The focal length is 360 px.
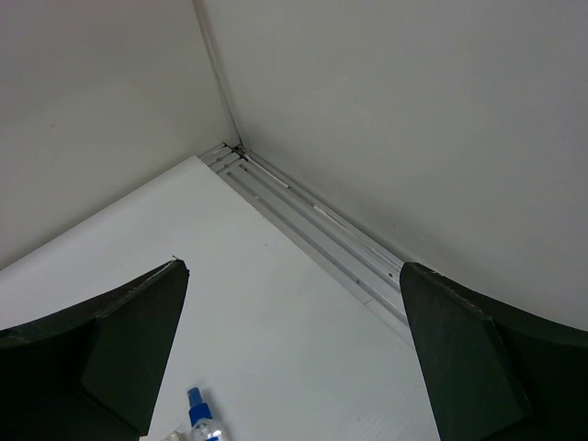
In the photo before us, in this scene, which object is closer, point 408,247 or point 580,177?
point 580,177

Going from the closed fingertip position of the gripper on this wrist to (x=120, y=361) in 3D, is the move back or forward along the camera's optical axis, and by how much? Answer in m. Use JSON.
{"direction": "back", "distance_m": 0.053}

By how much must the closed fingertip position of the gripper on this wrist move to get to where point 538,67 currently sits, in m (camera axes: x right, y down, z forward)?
(0.186, -0.135, 0.120)

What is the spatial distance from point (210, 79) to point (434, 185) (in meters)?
0.461

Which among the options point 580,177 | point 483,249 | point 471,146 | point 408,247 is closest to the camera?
point 580,177

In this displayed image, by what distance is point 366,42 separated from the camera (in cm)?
37.7

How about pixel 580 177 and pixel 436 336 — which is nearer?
pixel 436 336

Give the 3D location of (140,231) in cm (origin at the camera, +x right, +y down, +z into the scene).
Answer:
(-25.7, 2.1, 61.4)

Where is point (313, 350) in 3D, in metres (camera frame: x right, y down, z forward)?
(0.028, 0.159, 0.436)

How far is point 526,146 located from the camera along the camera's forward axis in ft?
1.020

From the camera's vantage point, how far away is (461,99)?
332 millimetres

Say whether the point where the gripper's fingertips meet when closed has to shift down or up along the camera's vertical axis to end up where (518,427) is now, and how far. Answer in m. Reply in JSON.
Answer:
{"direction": "down", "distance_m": 0.021}

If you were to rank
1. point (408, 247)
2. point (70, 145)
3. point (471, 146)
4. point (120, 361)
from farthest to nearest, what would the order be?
1. point (70, 145)
2. point (408, 247)
3. point (471, 146)
4. point (120, 361)

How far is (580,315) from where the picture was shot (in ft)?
1.233

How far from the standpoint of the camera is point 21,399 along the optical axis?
62 mm

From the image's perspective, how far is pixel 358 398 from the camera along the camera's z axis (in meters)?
0.393

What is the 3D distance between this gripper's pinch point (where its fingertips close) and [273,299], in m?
0.354

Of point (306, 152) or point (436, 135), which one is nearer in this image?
point (436, 135)

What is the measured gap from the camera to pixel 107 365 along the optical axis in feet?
0.292

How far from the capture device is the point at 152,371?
11.7 cm

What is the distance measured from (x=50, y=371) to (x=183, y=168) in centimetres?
67.3

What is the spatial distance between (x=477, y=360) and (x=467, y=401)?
0.044ft

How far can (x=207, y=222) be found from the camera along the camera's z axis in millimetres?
603

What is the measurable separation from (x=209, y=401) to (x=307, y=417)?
0.115 meters

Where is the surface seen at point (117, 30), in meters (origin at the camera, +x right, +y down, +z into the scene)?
(-0.259, -0.280, 0.533)

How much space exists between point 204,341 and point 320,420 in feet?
0.572

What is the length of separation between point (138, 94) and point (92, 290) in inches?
12.86
